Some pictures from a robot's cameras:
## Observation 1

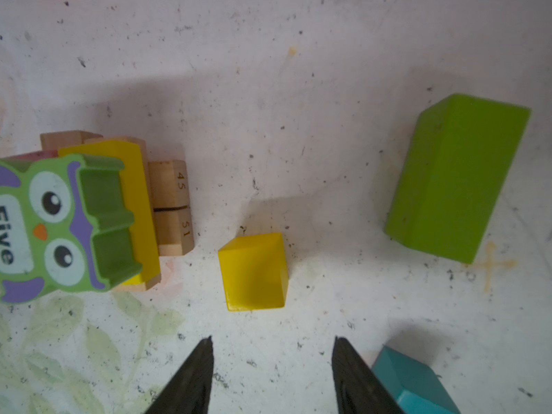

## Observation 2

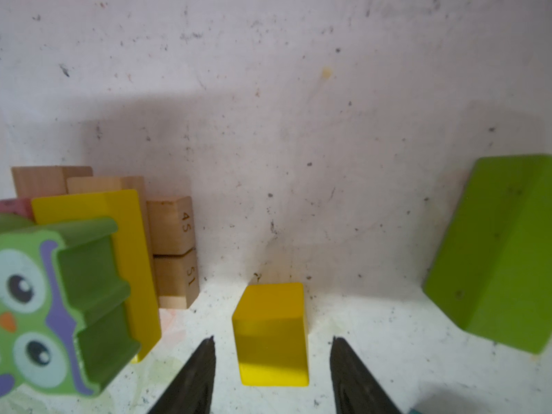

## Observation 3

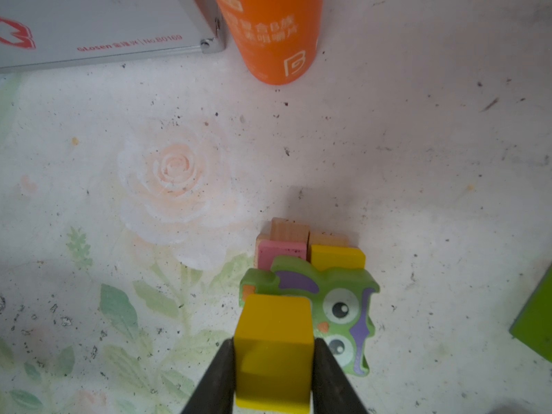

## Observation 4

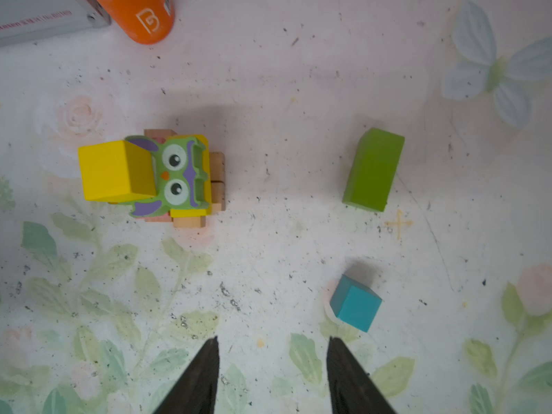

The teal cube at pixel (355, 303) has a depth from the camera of nineteen centimetres.
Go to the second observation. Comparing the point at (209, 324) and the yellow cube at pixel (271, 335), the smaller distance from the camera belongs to the yellow cube at pixel (271, 335).
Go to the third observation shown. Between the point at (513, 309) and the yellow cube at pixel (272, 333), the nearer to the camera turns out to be the yellow cube at pixel (272, 333).
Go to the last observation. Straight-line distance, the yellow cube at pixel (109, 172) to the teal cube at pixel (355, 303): twenty centimetres.
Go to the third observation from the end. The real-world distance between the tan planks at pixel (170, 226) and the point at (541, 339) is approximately fifteen centimetres.
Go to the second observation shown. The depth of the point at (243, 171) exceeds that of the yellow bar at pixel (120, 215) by three centimetres.
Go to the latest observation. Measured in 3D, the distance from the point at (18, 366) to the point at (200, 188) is twenty-eight centimetres.
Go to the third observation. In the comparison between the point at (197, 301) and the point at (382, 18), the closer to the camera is the point at (382, 18).
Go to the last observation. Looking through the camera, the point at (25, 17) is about twenty-one centimetres away.
